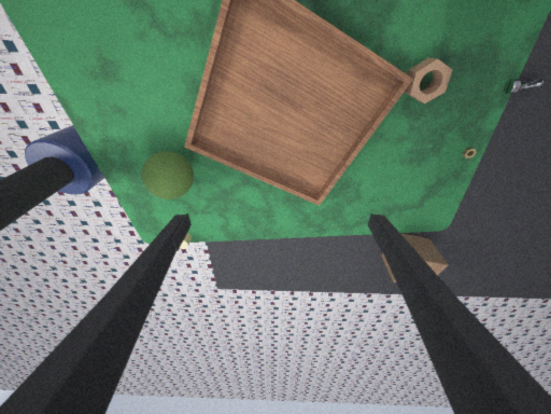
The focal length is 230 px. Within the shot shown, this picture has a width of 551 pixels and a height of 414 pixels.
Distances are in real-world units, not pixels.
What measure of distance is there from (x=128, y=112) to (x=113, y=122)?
29 millimetres

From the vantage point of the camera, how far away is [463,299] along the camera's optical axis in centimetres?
188.6

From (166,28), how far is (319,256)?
417 mm

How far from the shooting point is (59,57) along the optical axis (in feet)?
0.89

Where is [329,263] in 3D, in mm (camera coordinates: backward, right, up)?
(-475, 112, -117)

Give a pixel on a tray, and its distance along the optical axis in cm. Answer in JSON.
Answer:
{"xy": [288, 96], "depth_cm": 28.7}

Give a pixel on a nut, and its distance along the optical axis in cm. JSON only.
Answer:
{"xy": [436, 82], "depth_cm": 26.7}

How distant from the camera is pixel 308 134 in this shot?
1.031 ft

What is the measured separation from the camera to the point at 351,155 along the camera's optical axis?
0.31 meters

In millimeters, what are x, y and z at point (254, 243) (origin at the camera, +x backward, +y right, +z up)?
(-446, -41, -70)

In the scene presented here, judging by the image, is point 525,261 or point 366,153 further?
point 525,261

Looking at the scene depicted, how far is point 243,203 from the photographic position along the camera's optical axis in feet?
1.28

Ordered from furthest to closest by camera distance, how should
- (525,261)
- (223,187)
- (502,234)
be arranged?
(525,261) → (502,234) → (223,187)

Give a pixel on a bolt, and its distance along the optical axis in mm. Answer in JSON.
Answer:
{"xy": [517, 84], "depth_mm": 262}

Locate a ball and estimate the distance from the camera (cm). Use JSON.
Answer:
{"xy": [167, 175], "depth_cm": 29.3}

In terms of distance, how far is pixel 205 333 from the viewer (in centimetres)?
236.6

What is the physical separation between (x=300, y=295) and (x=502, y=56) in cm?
190.0

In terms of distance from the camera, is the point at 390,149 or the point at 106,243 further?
the point at 106,243

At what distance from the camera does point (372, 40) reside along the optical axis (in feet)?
0.83

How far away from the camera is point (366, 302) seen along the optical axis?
195.3 centimetres

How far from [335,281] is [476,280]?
0.30 meters
